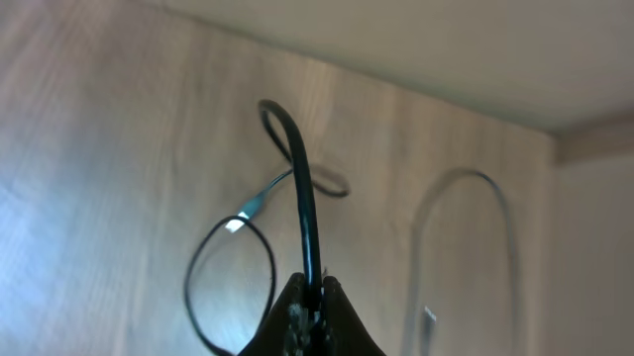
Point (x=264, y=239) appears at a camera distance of 39.1cm.
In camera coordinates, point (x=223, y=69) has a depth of 40.3cm.
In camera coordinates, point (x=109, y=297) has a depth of 33.9cm.
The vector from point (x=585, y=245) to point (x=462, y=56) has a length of 31.0cm.
